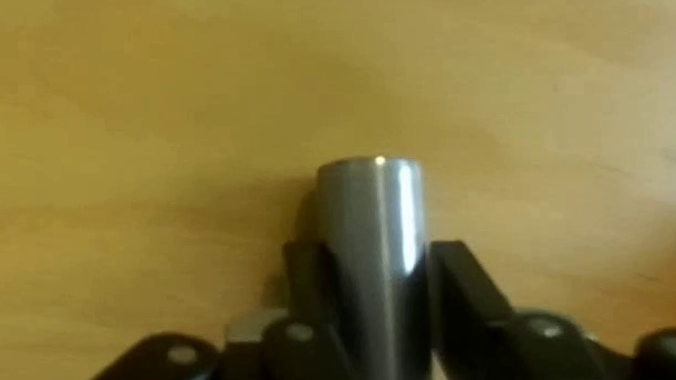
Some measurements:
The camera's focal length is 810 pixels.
<question>What distance separates the steel handle at <373, 213> from the camera? Give it in meters. Round it. Number only.</question>
<answer>0.16</answer>
<question>The point at <547, 278> is less than 0.08 metres from camera, true? Reply YES or NO.</question>
<answer>NO</answer>
<question>From the camera's point of view, which is nearer: the point at <59, 92> or the point at <470, 155>?</question>
<answer>point at <59, 92></answer>
<question>How far would I have to move to get from the steel handle at <373, 213> to the point at <547, 278> in a straight line? Give it in meters. Round it. Number only.</question>
<answer>0.06</answer>
